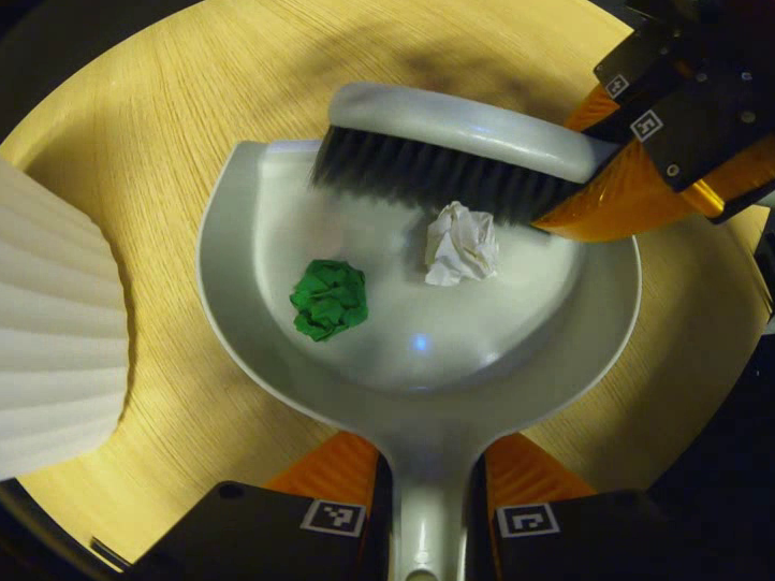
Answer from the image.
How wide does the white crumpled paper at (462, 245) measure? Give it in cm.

3.3 cm

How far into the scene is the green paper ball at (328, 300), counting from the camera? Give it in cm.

14.9 cm

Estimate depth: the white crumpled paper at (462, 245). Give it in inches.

6.2 in

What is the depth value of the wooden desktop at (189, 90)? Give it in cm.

18.8 cm

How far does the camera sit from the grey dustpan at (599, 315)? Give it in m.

0.151 m

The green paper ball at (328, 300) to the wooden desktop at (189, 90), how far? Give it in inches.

9.6 in

